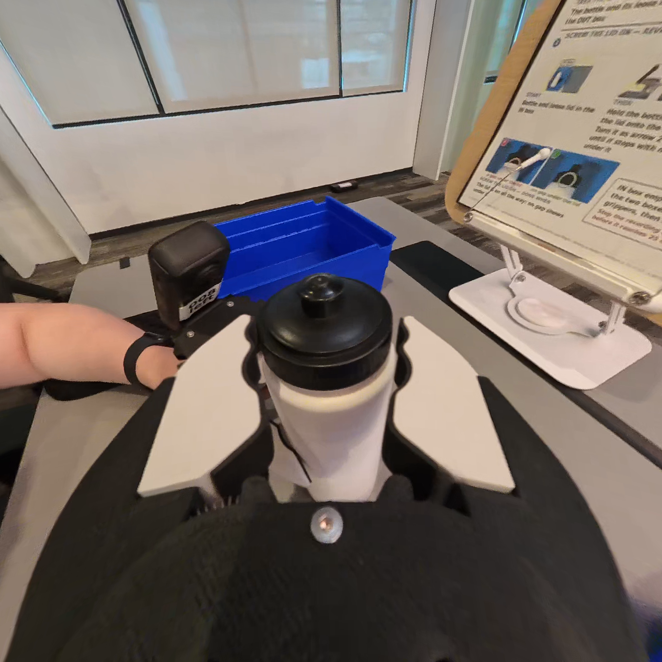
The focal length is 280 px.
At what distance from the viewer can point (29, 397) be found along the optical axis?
1232 millimetres

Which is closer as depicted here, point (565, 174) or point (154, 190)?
point (565, 174)

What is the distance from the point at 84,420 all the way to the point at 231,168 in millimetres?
2734

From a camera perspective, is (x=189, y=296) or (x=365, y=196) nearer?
(x=189, y=296)

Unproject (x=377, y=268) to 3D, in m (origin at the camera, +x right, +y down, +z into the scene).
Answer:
(0.072, -0.098, 0.431)

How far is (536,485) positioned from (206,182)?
2.998 metres

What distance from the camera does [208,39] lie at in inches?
79.56

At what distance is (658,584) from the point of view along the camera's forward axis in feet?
0.692

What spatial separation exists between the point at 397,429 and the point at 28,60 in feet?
9.963

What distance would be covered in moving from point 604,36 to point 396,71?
10.945ft

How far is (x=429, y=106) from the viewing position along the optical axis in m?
2.839

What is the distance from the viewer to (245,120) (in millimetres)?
2343

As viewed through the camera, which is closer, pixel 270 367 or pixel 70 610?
pixel 70 610

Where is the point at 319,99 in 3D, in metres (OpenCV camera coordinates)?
(-0.101, -2.086, 2.506)

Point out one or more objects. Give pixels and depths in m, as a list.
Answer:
- blue bin [304,243]: 0.565 m
- bottle [329,422]: 0.136 m
- lid [344,322]: 0.122 m
- instruction board [558,107]: 0.285 m
- white stand [548,329]: 0.391 m

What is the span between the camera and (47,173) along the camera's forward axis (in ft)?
6.585

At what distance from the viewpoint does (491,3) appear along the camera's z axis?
2351mm

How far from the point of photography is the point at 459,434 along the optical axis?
71 mm
